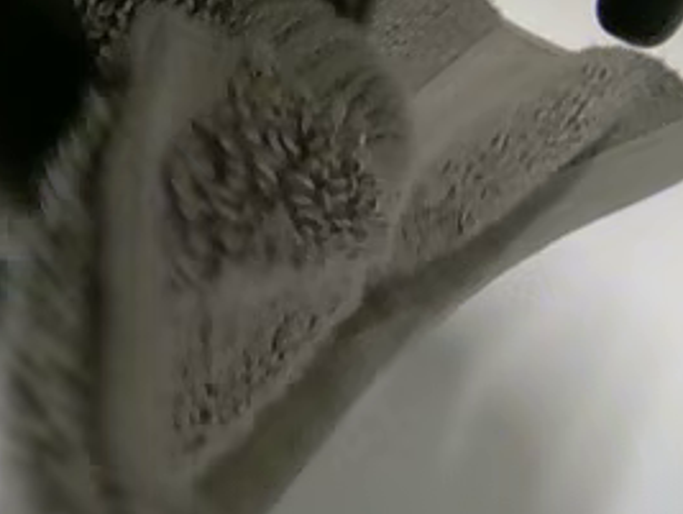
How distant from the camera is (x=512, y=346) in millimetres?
328

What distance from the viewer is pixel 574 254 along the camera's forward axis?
0.378m

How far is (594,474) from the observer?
0.982 feet

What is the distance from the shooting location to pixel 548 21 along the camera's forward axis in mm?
534

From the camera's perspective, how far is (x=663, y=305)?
36.9 cm

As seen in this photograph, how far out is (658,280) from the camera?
38.0cm

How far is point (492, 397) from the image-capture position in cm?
30.9

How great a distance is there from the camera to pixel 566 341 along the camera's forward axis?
33.9 centimetres

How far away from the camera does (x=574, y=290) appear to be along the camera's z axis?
361 millimetres

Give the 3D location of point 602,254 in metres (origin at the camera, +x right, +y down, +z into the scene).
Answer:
(0.096, -0.001, 0.383)

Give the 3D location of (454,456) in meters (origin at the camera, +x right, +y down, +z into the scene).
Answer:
(0.031, 0.056, 0.288)
